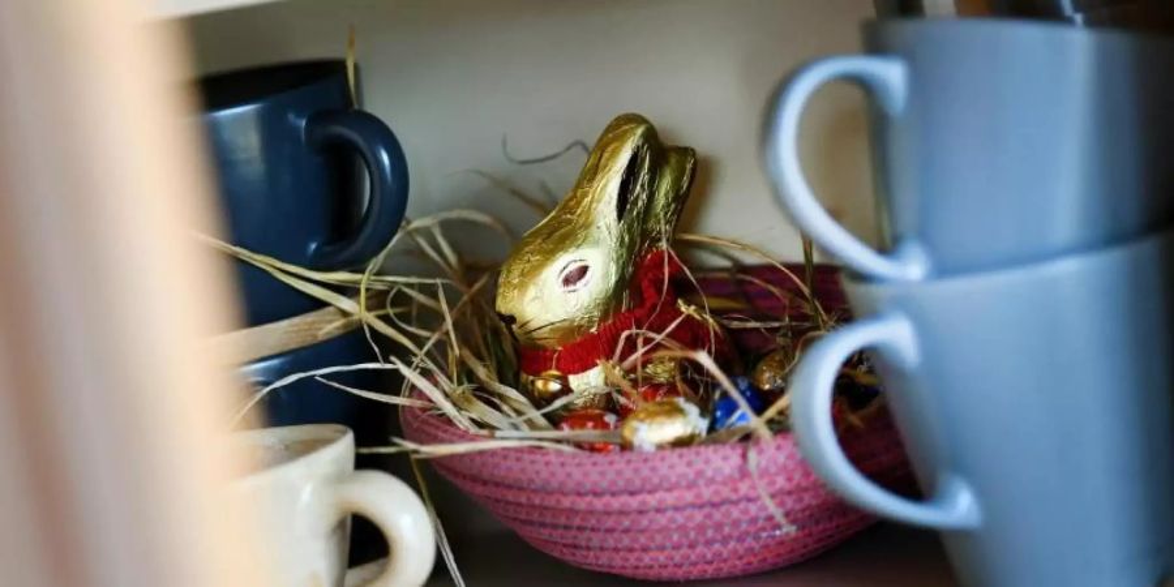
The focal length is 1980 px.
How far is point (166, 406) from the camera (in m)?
0.56
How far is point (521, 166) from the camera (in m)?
0.91
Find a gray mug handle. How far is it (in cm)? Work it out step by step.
Pixel: (792, 172)
Opposite edges: (818, 60), (857, 271)
Apparent size = √((857 − 818)² + (271 − 60)²) = 215 px
Actual size ≈ 6.7 cm
Distance from the camera = focal length × actual size ÷ apparent size = 1980 × 6.7 ÷ 215 = 61.7 cm
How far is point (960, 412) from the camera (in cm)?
63.1
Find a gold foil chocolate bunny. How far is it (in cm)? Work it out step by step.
Pixel: (604, 273)
Opposite edges: (573, 403), (646, 121)
Apparent size = √((646 − 573)² + (403 − 121)²) = 291 px
Actual size ≈ 11.5 cm
Distance from the camera = focal length × actual size ÷ apparent size = 1980 × 11.5 ÷ 291 = 78.2 cm
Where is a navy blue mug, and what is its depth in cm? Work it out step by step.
Pixel: (299, 175)
Opposite edges: (278, 65), (320, 305)
Apparent size = √((320 − 278)² + (305 − 65)²) = 244 px
Actual size ≈ 9.8 cm
Distance from the camera = focal length × actual size ÷ apparent size = 1980 × 9.8 ÷ 244 = 79.5 cm
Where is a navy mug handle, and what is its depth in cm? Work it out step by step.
Pixel: (380, 183)
Opposite edges: (360, 110), (367, 261)
Apparent size = √((367 − 360)² + (261 − 110)²) = 151 px
Actual size ≈ 6.1 cm
Distance from the camera = focal length × actual size ÷ apparent size = 1980 × 6.1 ÷ 151 = 80.0 cm
